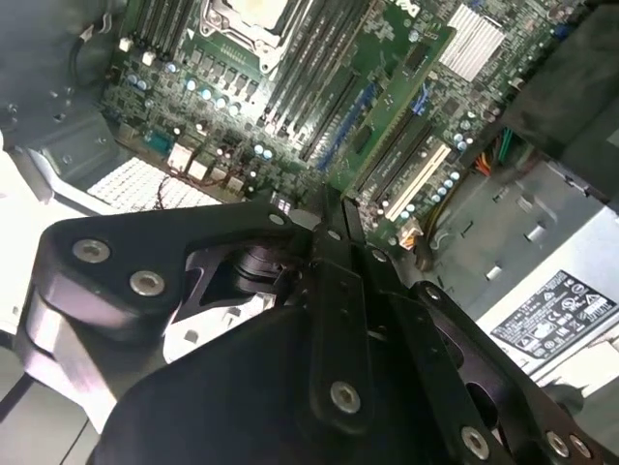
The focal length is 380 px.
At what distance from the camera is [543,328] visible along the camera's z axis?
25.9 centimetres

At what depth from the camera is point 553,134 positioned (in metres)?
0.244

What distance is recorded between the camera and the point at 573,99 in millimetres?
243

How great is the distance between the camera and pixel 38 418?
1.447 metres

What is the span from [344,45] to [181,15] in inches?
5.31

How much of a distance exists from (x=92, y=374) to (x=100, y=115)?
296mm

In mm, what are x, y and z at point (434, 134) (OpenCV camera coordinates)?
(114, -86, 344)

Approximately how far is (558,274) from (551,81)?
5.44 inches

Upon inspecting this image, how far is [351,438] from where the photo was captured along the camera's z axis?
6.1cm

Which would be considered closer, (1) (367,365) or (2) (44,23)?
(1) (367,365)

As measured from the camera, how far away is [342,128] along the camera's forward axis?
34.7 cm

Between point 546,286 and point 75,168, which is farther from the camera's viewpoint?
point 75,168

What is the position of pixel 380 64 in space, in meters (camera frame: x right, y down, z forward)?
(0.061, -0.138, 0.319)

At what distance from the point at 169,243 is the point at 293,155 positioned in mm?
287

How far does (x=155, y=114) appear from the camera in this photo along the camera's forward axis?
1.157ft

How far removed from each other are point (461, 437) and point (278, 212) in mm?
78

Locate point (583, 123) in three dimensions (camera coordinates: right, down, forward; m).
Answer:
(0.166, -0.064, 0.227)

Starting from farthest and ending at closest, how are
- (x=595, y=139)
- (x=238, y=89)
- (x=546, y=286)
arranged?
1. (x=238, y=89)
2. (x=546, y=286)
3. (x=595, y=139)

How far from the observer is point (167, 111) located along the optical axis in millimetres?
350

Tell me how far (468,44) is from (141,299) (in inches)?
12.53

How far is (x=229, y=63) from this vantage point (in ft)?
1.069

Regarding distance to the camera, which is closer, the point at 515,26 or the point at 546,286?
the point at 546,286

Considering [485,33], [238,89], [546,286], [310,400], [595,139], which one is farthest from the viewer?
[238,89]
